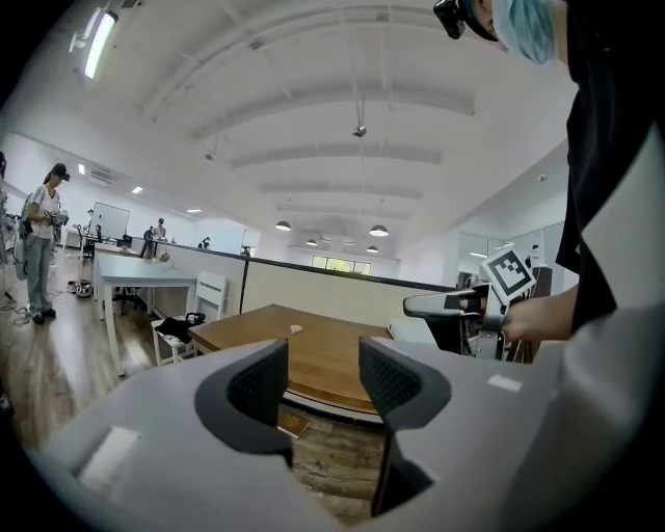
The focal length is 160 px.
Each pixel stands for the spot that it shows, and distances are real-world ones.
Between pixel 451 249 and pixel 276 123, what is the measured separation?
4599 millimetres

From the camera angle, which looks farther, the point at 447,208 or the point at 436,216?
the point at 436,216

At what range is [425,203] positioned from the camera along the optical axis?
3.88m

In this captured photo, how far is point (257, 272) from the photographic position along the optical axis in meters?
1.05

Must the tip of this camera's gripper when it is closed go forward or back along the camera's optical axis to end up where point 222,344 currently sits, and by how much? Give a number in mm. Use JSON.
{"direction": "forward", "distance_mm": 293}

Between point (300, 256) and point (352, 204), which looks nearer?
point (352, 204)

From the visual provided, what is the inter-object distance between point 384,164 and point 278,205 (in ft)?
13.66

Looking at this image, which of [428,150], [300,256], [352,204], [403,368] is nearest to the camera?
[403,368]

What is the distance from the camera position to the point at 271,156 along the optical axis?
3399mm

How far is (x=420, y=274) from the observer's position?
13.853 ft

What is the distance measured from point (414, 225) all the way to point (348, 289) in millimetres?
4800

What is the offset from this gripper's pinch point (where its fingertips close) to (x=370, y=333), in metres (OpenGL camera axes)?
(0.204, -0.303, -0.628)

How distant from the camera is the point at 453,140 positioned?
6.829 feet

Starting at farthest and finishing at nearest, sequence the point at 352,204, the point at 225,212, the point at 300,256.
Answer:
the point at 300,256, the point at 352,204, the point at 225,212

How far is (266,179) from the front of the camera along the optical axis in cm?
430.1

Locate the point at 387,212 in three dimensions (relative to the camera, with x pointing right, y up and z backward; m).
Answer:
(2.059, 1.771, -5.181)

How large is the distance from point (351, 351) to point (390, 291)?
0.46 metres

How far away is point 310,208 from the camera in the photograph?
5720 mm

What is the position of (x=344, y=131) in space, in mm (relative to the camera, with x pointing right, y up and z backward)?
(315, 2597, -2551)

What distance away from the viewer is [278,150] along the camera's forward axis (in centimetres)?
317.9

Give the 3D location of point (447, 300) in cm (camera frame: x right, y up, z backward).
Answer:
(16.0, -5.2, -17.8)

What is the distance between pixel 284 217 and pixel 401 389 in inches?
269.56

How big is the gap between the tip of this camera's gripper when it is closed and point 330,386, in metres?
0.34

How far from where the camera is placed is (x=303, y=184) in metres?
4.50

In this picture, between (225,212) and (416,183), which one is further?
(225,212)

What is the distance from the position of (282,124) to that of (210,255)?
2.96m

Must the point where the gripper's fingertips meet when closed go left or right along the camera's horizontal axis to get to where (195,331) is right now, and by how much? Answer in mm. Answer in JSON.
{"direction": "left", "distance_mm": 462}
